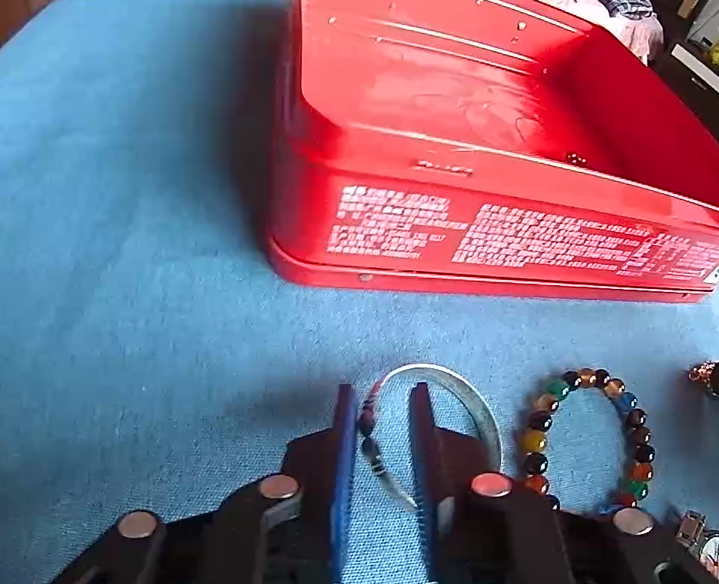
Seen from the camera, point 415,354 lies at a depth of 15.7 cm.
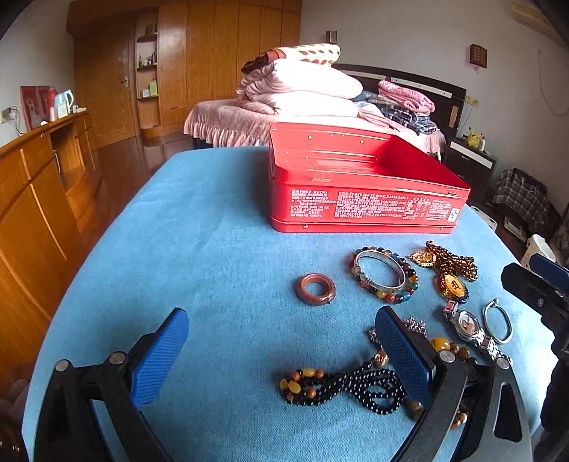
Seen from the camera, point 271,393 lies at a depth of 11.0 cm.
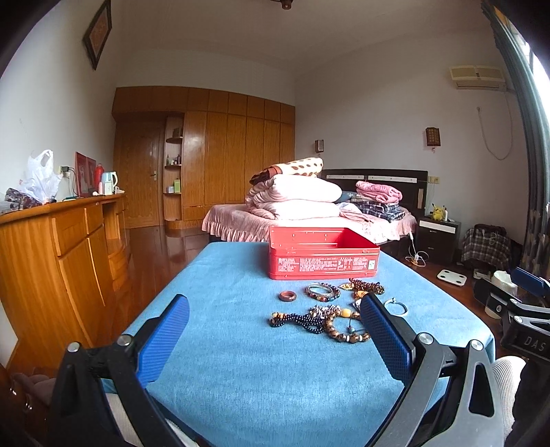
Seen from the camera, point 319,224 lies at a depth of 142.0 cm.
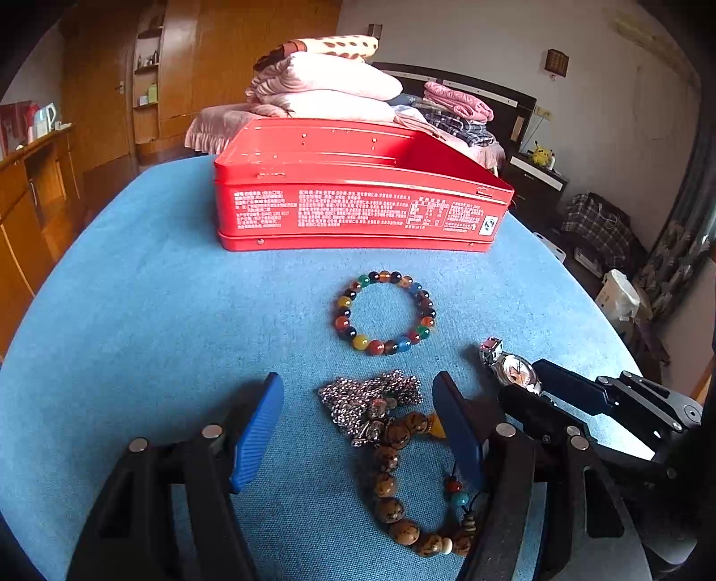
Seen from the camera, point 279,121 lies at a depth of 29.7 cm.
